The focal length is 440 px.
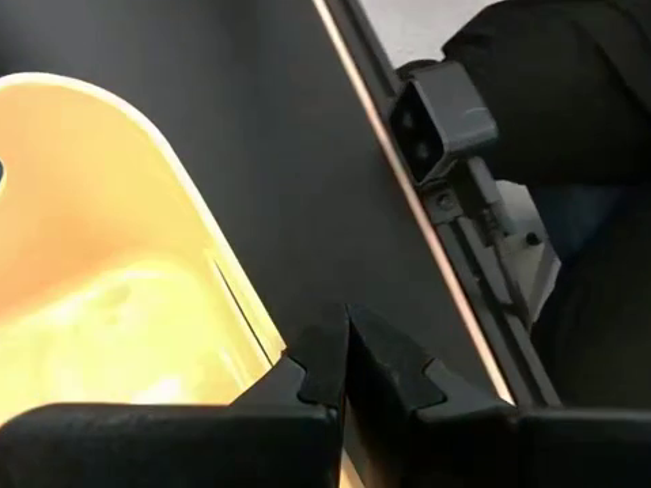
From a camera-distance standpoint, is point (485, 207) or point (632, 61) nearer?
point (485, 207)

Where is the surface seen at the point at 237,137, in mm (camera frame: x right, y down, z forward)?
(-51, -60, 249)

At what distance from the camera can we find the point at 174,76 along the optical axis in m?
0.256

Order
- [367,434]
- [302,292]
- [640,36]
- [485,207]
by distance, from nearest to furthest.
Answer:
1. [367,434]
2. [485,207]
3. [302,292]
4. [640,36]

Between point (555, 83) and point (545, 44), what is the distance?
2.6 cm

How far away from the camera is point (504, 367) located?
19.7 cm

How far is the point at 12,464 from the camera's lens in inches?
1.37

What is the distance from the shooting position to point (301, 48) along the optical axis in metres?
0.267

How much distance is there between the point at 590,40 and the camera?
0.296 metres

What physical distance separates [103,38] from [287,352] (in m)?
0.265

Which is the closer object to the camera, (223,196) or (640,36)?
(223,196)

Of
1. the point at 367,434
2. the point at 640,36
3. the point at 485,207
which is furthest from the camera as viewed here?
the point at 640,36

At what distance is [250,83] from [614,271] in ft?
0.939

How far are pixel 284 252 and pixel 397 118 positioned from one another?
0.089 meters

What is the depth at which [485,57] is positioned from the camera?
0.974 ft

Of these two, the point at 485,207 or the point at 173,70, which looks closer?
the point at 485,207

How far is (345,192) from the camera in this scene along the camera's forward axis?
247 mm

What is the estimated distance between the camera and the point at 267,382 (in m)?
0.065

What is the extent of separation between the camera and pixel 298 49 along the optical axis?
26.7cm

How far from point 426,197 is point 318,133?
78 millimetres

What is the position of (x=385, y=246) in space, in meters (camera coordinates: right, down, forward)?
(0.032, 0.001, 0.240)

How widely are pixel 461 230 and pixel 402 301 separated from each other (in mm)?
47

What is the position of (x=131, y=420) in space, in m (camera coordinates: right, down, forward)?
(-0.016, 0.014, 0.034)
